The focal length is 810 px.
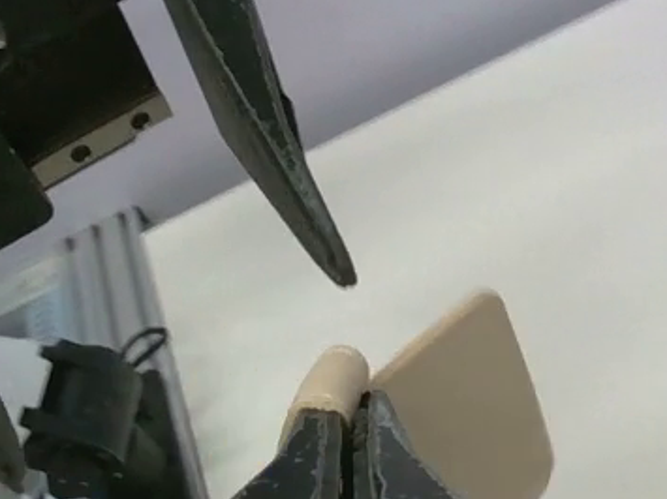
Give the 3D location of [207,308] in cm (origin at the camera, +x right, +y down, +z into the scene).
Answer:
(-11.0, 5.3, 71.9)

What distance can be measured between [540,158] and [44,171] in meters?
0.53

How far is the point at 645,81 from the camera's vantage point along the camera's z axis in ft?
2.36

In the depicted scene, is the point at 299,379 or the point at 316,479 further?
the point at 299,379

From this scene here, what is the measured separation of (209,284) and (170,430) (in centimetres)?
14.9

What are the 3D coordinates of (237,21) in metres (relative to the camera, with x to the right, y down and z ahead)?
(-0.022, -0.053, 0.197)

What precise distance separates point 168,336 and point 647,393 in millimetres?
389

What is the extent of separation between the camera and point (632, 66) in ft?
2.41

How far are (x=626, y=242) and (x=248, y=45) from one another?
48.9cm

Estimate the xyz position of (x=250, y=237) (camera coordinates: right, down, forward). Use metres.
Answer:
(-0.076, -0.010, 0.756)

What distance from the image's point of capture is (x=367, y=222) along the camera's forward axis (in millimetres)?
719

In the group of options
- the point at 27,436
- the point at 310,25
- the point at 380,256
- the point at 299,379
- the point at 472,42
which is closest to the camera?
the point at 27,436

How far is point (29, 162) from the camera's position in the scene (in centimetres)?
24.0

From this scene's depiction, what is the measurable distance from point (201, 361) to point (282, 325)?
75 millimetres

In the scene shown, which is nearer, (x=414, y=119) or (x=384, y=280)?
(x=384, y=280)

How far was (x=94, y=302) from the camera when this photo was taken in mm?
765

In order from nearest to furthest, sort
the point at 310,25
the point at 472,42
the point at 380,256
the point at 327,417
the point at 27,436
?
the point at 327,417
the point at 27,436
the point at 380,256
the point at 310,25
the point at 472,42

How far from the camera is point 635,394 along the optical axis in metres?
0.54

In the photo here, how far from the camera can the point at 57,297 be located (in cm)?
78.6

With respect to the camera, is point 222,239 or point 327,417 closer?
point 327,417

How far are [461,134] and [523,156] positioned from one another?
6.9 cm

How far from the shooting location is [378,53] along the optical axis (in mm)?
808

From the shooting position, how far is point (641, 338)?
56.5 centimetres
